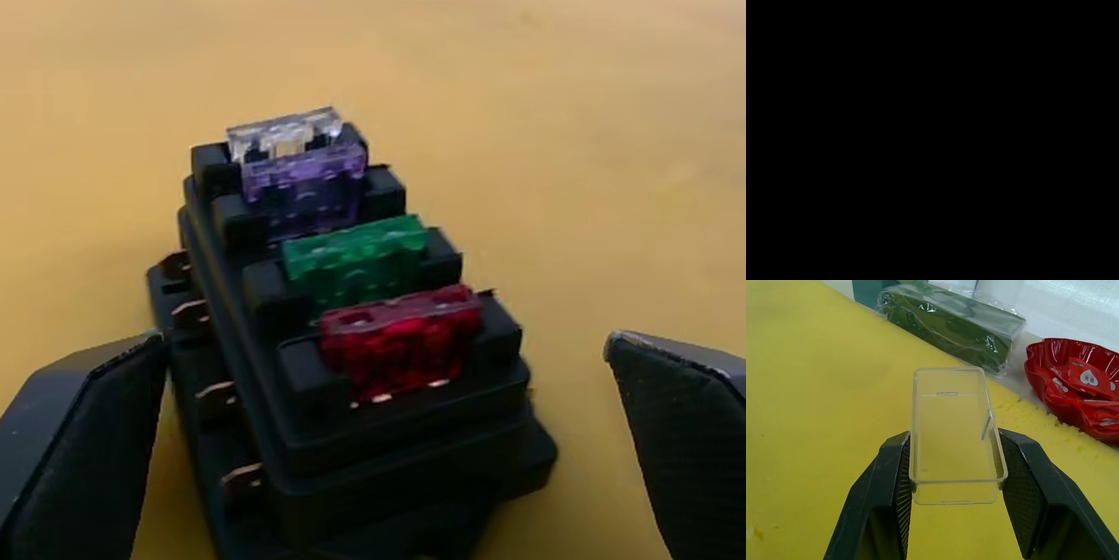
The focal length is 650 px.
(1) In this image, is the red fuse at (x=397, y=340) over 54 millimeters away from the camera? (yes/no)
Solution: Yes
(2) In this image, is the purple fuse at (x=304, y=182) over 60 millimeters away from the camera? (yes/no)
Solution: Yes
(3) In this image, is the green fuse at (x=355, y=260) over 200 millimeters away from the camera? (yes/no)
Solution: No
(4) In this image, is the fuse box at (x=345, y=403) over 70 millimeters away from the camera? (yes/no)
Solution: Yes
